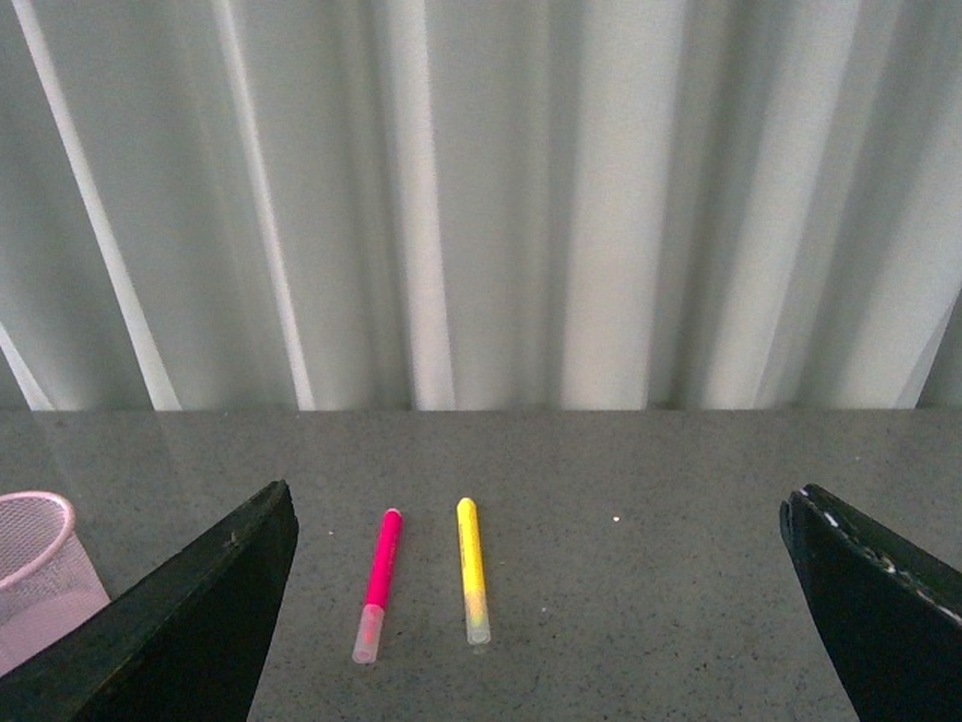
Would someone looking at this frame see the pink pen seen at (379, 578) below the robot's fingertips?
yes
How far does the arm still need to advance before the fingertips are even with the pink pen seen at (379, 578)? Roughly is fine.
23 centimeters
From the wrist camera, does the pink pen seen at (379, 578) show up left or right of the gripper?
left
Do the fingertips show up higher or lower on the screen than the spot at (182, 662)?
higher
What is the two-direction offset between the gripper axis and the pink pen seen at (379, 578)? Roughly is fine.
8 centimeters to the left / 28 centimeters down
